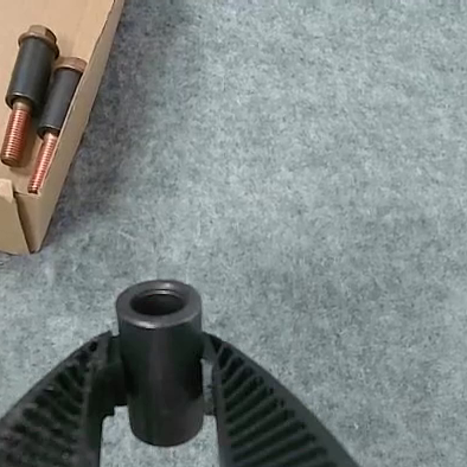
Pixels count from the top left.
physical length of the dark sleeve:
0.04 m
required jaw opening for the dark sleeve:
0.02 m
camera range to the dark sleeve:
0.13 m
